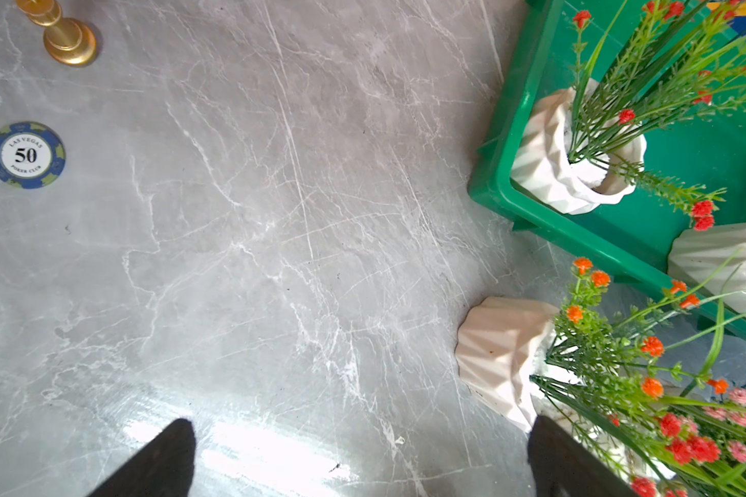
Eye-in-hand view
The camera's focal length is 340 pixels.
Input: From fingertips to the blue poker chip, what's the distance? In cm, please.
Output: 27.1 cm.
